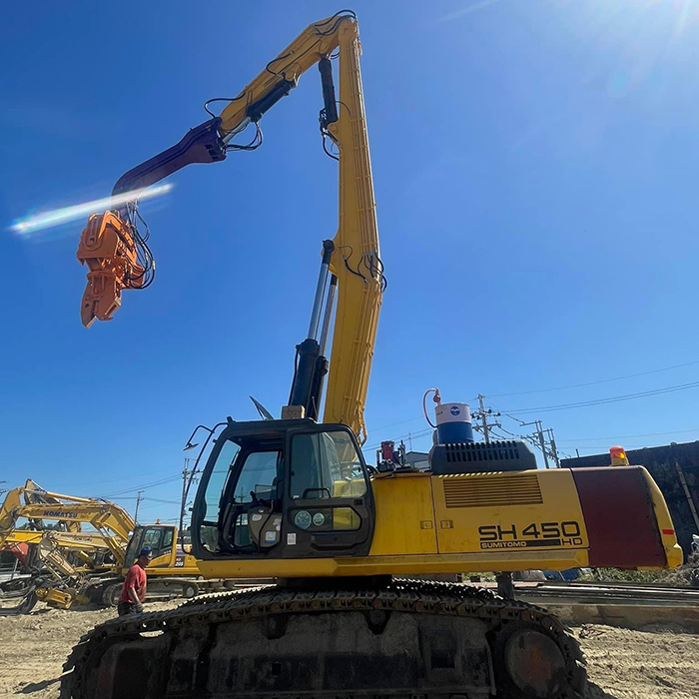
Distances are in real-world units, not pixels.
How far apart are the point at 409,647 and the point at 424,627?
22 centimetres

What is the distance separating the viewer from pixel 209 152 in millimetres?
8359

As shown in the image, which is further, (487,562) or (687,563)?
(687,563)

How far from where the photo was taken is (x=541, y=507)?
4.45 m

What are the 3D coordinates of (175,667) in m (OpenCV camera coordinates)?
(-1.64, 3.00, 4.39)

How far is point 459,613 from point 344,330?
11.5ft

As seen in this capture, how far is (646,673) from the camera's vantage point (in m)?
5.55

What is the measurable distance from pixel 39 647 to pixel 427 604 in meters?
8.83

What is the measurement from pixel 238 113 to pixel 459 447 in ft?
22.9

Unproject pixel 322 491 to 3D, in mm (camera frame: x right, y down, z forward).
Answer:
(-270, 1401, 4582)

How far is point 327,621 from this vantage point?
448 cm

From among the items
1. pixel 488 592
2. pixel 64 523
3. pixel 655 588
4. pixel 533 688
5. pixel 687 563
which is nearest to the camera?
pixel 533 688

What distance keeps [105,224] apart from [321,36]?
15.5ft

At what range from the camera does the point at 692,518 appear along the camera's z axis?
67.9 feet

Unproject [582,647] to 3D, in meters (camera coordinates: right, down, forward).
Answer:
(3.31, 4.24, 6.62)

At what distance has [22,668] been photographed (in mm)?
7344

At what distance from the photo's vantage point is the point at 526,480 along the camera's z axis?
4.61m

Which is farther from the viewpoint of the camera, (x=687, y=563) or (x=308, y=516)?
(x=687, y=563)

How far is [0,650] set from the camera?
870 centimetres

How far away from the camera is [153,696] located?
4.34m

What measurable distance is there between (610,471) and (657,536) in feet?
2.17

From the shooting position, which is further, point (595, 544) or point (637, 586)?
point (637, 586)

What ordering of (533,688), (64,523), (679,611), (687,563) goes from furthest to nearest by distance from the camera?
(64,523), (687,563), (679,611), (533,688)
